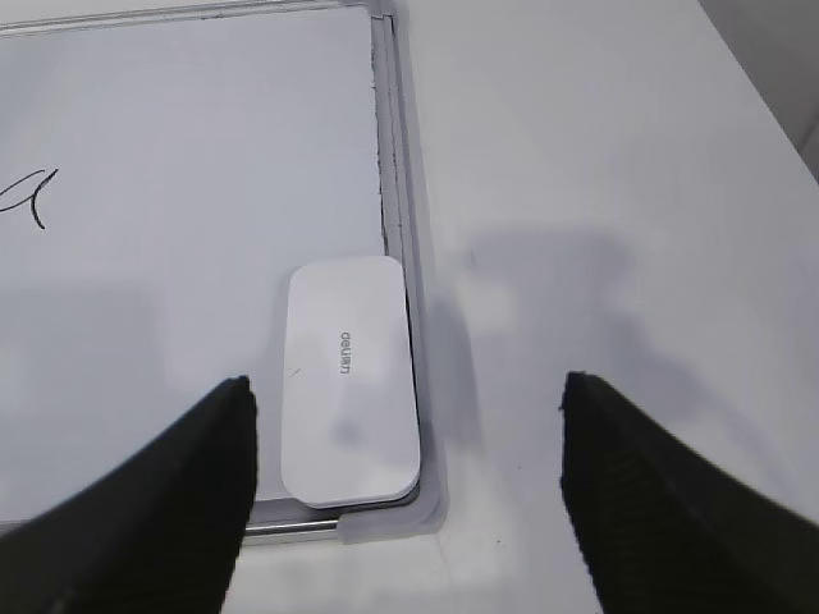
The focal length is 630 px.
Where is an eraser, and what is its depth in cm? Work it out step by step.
Location: (352, 379)
Endpoints: (282, 385), (414, 379)
Apparent size = √((414 − 282)² + (385 − 379)²) = 132 px
Physical size ≈ 6.2 cm
Distance = focal length × physical size / apparent size = 630 × 6.2 / 132 = 29.6 cm
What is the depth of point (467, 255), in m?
0.382
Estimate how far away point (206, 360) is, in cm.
34.4
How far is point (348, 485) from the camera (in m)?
0.264
